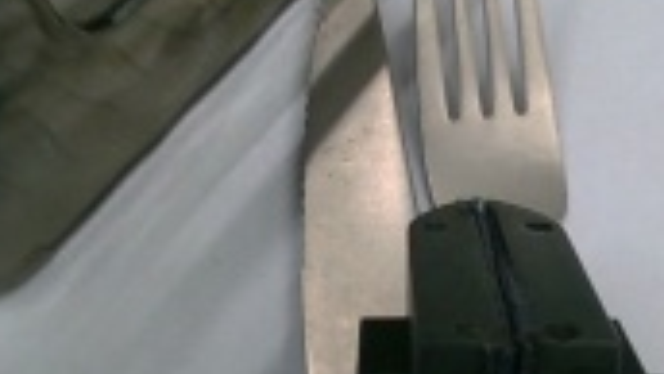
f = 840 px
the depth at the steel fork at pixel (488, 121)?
14.8 cm.
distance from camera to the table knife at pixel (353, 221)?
13.7 cm.
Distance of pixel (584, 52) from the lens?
15.5 cm.
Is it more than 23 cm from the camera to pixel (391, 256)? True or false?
False.
